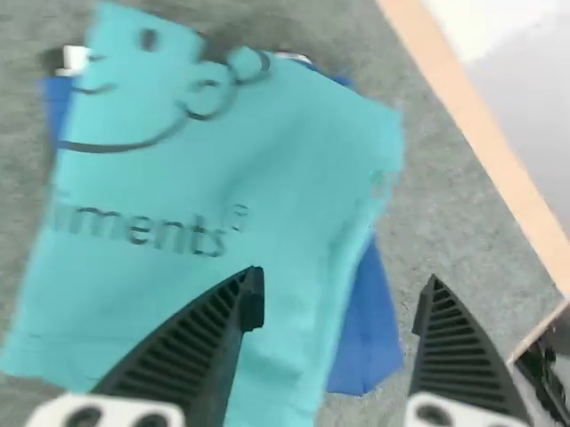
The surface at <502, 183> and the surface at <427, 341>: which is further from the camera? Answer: surface at <502, 183>
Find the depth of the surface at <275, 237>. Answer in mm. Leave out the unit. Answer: 187
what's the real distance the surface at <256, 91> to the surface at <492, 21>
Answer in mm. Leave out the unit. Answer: 216
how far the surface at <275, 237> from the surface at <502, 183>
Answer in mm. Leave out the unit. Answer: 204
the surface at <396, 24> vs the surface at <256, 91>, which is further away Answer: surface at <396, 24>
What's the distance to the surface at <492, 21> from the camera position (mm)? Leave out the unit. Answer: 299
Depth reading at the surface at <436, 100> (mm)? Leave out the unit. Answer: 291
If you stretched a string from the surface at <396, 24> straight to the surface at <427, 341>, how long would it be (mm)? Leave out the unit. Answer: 254
